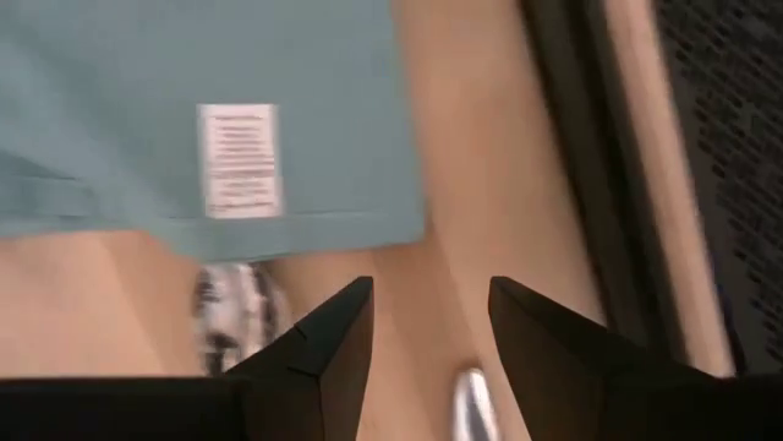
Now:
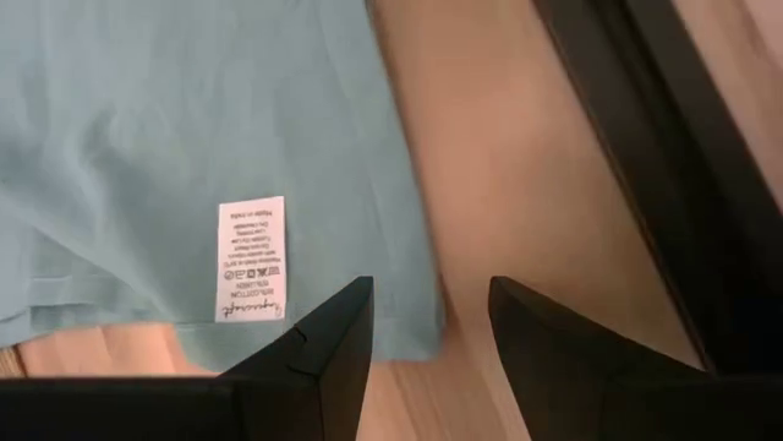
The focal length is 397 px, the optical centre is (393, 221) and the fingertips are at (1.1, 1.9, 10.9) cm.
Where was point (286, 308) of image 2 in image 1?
[283, 207]
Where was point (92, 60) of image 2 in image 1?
out of view
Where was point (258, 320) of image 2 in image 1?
[253, 217]
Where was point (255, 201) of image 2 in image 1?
[243, 106]
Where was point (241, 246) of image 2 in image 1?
[229, 148]
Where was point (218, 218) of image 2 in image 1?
[198, 119]
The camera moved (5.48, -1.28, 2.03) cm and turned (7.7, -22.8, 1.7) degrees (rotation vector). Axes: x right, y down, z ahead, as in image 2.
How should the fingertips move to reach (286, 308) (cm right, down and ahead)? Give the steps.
Match in image 1: (283, 207)
Lens distortion: small
With the camera's turn undone = (283, 207) rotated by (-7.7, 22.8, -1.7) degrees = (444, 262)
Disparity in x = 444 − 286 = 158 px
Pixels from centre = 444 − 393 = 51 px
Depth = (focal length × move right − pixels from centre × move ahead) / disparity = (397 × 5.48 − 51 × 2.03) / 158 = (2175.56 − 103.53) / 158 = 2072.03 / 158 = 13.1 cm
Right of the camera = (x − centre x) × depth / focal length = (286 − 393) × 13.1 / 397 = -3.5 cm
Down from the camera = (y − centre y) × depth / focal length = (308 − 221) × 13.1 / 397 = 2.9 cm
Offset = (right, down, depth) − fingertips = (-3.5, 2.9, 13.1) − (1.1, 1.9, 10.9) = (-4.6, 1.0, 2.2) cm
If I closed now, would that point be between the fingertips? no
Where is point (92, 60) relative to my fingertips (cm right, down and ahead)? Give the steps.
Match in image 1: out of view, so can't triangulate
Estimated depth ≈ 18.4 cm
Right of the camera ≈ -14.2 cm
Down from the camera ≈ -7.6 cm
Offset = (right, down, depth) − fingertips = (-14.2, -7.6, 18.4) − (1.1, 1.9, 10.9) = (-15.3, -9.5, 7.5) cm
If I closed now, would that point be between the fingertips? no
